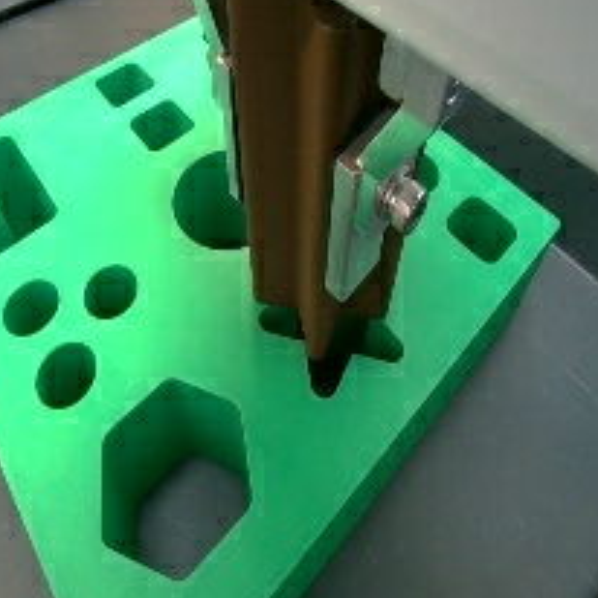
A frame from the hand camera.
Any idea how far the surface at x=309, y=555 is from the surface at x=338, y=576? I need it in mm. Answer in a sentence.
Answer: Going straight from the surface at x=309, y=555 to the surface at x=338, y=576 covers 43 millimetres.
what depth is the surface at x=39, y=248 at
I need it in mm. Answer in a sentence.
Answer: The surface at x=39, y=248 sits 192 millimetres from the camera.
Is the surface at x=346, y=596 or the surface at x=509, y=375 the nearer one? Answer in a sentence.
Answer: From the camera's viewpoint, the closer of the surface at x=346, y=596 and the surface at x=509, y=375 is the surface at x=346, y=596.
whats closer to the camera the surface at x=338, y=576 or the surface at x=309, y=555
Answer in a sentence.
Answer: Of the surface at x=338, y=576 and the surface at x=309, y=555, the one in front from the camera's view is the surface at x=309, y=555.
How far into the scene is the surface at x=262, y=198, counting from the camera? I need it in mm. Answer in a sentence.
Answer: Relative to the camera, the surface at x=262, y=198 sits at a depth of 139 millimetres.
